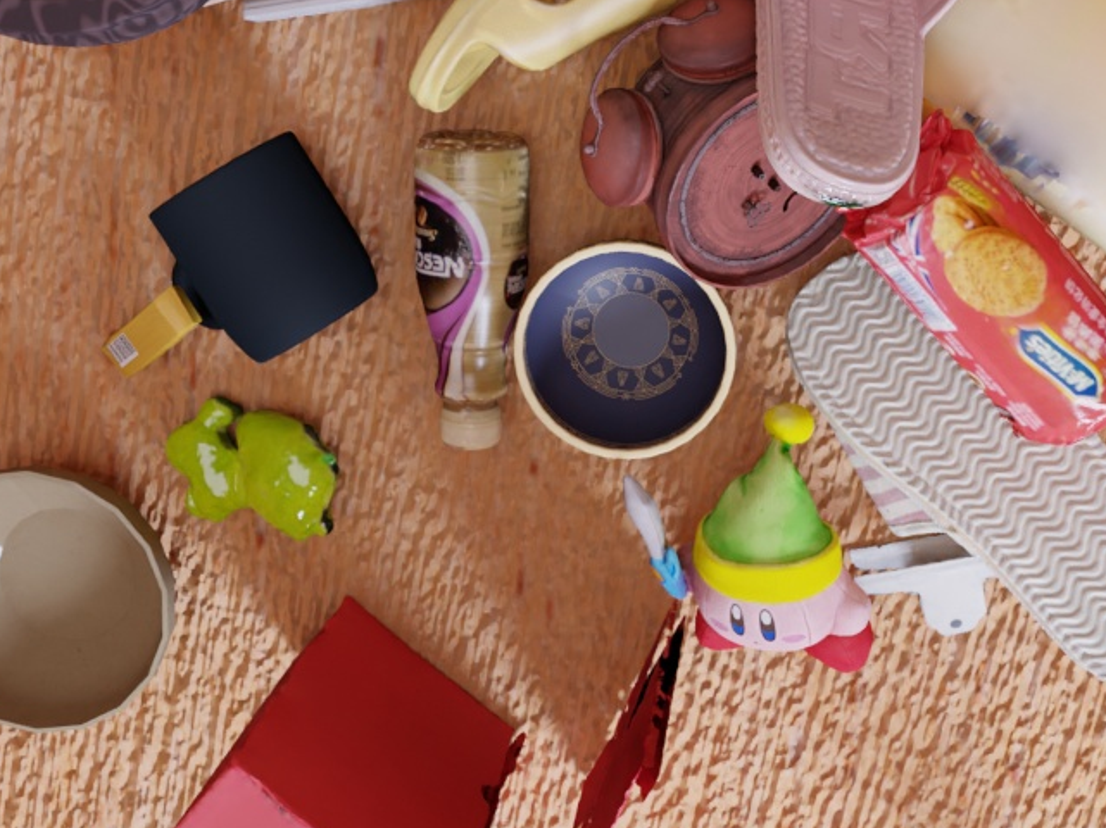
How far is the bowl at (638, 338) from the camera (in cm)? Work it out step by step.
Edges: (512, 351), (736, 351)
Real span ~ 11.7 cm
Apparent span = 736 - 512 = 224 px
Focal length ~ 1580 px
Distance = focal length * real span / apparent span = 1580 * 11.7 / 224 = 82.5 cm
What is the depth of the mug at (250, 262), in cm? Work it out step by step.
Edges: (212, 171), (312, 337)
Real span ~ 10.1 cm
Apparent span = sqrt((312 - 212)**2 + (337 - 171)**2) = 194 px
Distance = focal length * real span / apparent span = 1580 * 10.1 / 194 = 82.3 cm
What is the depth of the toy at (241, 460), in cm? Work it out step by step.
Edges: (164, 448), (338, 485)
Real span ~ 9.8 cm
Apparent span = sqrt((338 - 164)**2 + (485 - 448)**2) = 178 px
Distance = focal length * real span / apparent span = 1580 * 9.8 / 178 = 87.0 cm
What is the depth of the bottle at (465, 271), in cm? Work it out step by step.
Edges: (471, 131), (471, 451)
Real span ~ 16.8 cm
Apparent span = 451 - 131 = 320 px
Distance = focal length * real span / apparent span = 1580 * 16.8 / 320 = 83.0 cm
